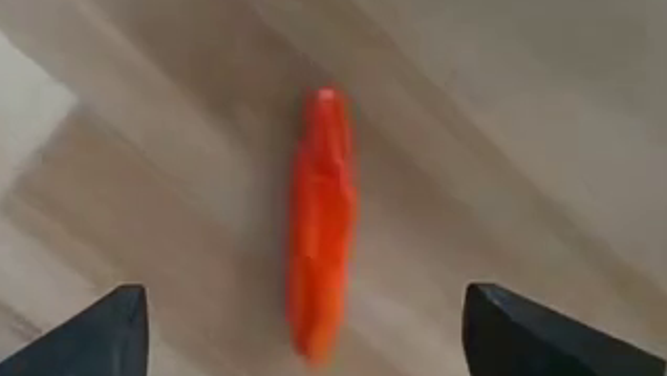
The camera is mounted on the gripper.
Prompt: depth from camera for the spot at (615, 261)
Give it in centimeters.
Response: about 15.5cm

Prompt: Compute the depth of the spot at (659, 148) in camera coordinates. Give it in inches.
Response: about 5.7in

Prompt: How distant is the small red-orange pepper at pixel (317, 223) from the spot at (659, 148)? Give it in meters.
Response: about 0.071m

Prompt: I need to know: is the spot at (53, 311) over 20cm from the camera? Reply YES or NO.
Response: NO

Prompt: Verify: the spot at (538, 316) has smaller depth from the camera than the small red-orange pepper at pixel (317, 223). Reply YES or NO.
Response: YES

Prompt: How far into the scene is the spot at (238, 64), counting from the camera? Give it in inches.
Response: about 5.2in

